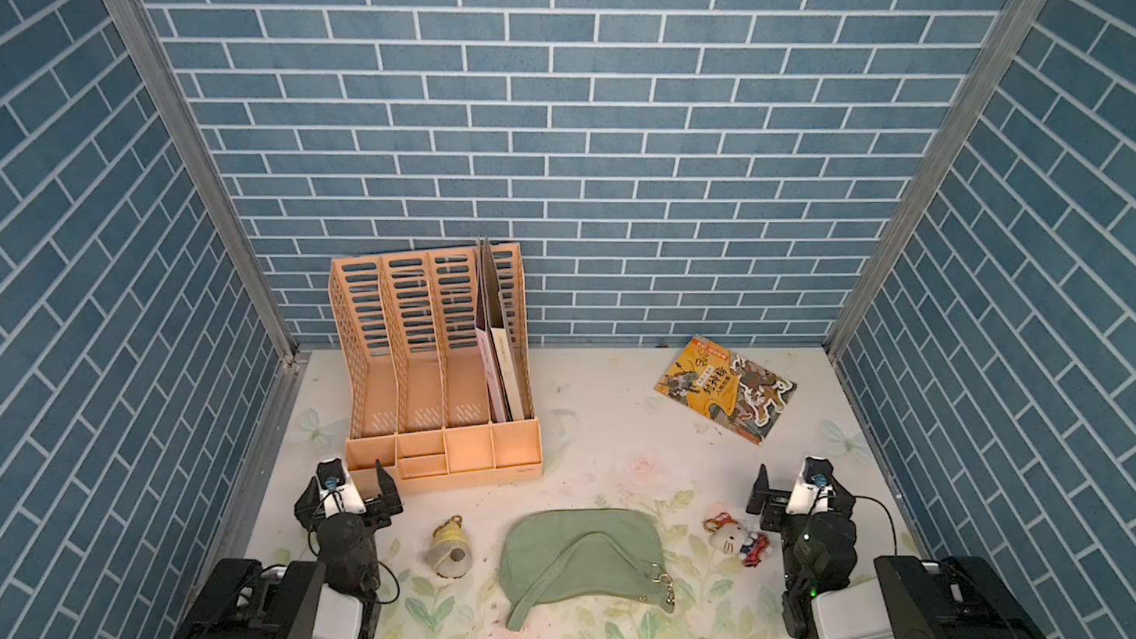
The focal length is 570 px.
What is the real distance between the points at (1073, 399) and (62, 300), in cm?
123.4
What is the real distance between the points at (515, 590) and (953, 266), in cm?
86.4
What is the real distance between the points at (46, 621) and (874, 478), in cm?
124.0
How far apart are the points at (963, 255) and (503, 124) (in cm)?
75.4
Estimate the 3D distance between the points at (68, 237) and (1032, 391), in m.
1.250
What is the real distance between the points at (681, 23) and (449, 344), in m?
0.676
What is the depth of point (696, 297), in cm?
116.9
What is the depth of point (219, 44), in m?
0.817
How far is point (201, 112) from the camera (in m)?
0.886
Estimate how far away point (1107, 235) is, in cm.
67.3
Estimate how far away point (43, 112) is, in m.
0.663
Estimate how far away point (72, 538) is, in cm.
68.8
